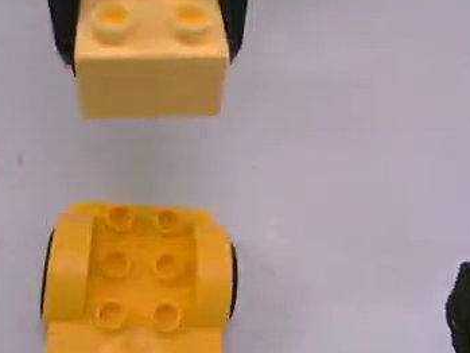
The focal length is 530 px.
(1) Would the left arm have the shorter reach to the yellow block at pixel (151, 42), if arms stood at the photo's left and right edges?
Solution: yes
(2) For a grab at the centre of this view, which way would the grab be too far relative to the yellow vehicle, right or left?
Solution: right
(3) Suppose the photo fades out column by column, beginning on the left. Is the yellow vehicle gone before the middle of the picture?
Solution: yes
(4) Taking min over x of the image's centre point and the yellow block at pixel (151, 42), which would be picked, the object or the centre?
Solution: the object
